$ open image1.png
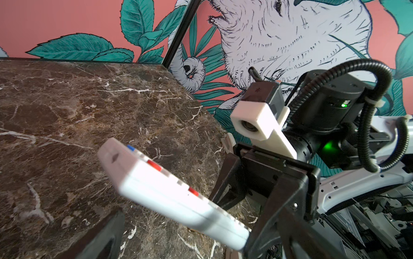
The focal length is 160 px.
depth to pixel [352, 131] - 213 millimetres.
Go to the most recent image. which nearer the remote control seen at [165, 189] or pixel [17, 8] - The remote control seen at [165, 189].
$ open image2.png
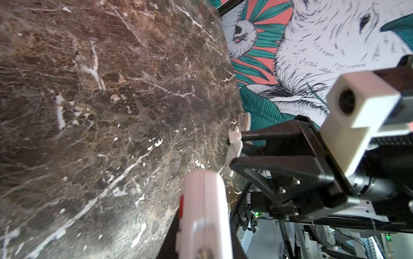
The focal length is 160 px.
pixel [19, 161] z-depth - 144 millimetres.
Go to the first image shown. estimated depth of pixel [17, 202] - 216 millimetres.
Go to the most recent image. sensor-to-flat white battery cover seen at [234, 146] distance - 165 millimetres.
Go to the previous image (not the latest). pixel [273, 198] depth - 152 millimetres.
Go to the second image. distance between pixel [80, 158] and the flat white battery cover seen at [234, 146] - 185 millimetres.
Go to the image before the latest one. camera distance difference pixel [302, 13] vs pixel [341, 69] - 423 millimetres.
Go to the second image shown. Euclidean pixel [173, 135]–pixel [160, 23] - 250 millimetres.
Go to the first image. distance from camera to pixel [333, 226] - 765 millimetres.
